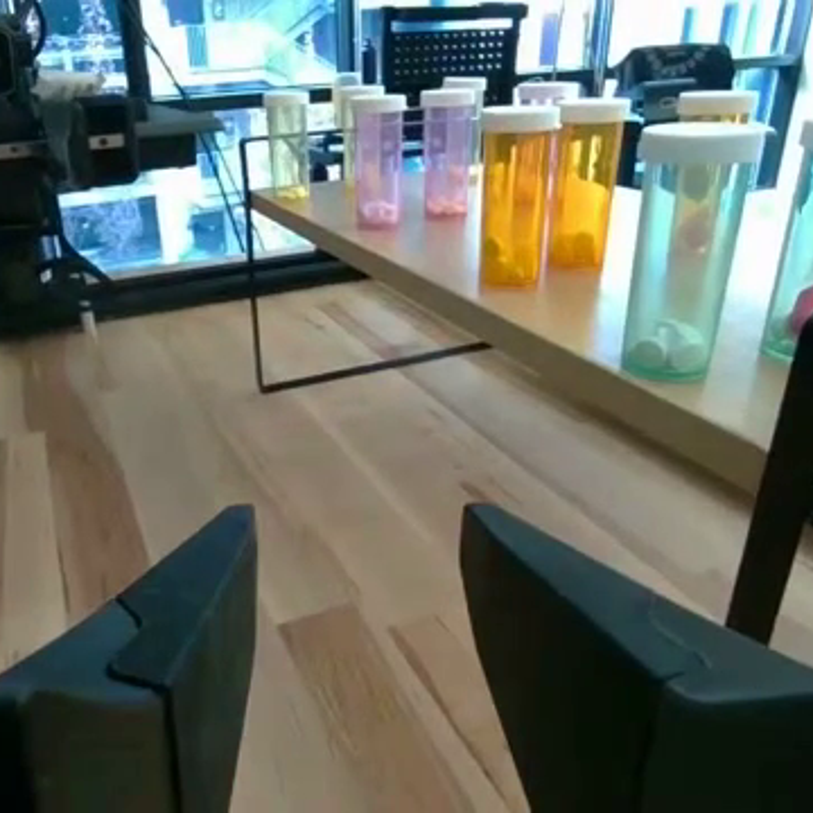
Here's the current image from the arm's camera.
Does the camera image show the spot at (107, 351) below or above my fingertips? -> above
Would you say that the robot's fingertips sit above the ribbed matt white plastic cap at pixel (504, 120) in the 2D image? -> no
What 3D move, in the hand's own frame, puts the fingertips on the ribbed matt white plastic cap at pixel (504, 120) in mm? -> 56 millimetres to the right; 60 millimetres up; 164 millimetres forward
